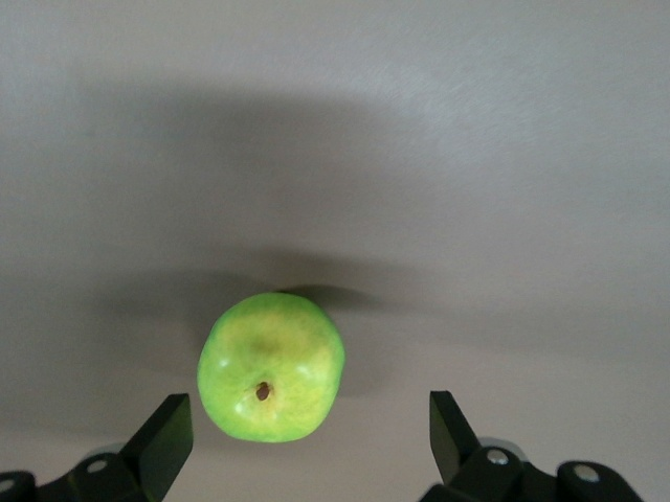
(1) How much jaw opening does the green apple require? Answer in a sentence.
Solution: The green apple measures 7.4 cm across.
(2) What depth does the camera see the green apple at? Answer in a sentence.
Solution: From where the picture was taken, the green apple is about 20.2 cm away.
